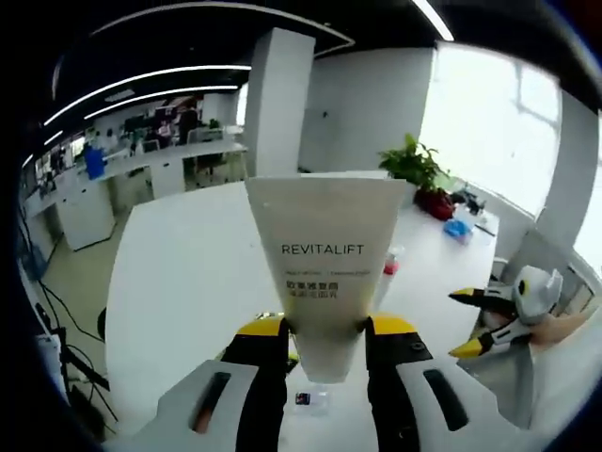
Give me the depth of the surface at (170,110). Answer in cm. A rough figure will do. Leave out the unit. 274
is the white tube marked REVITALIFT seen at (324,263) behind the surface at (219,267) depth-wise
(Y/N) N
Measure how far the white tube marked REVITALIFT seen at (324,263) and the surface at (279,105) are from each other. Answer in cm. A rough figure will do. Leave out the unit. 283
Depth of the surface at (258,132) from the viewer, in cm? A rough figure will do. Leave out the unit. 231
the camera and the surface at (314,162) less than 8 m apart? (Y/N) Y
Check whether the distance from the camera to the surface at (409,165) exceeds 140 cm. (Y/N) N
